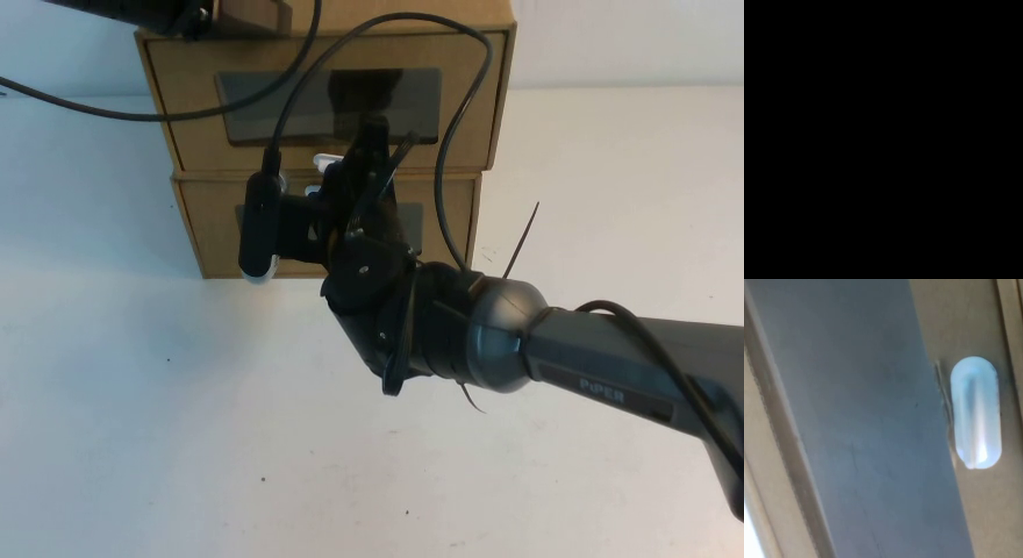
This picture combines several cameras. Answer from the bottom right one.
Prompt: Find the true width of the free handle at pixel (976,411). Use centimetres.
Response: 1.6cm

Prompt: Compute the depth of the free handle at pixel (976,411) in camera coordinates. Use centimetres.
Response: 14.1cm

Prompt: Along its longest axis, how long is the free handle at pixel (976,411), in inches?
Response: 1.6in

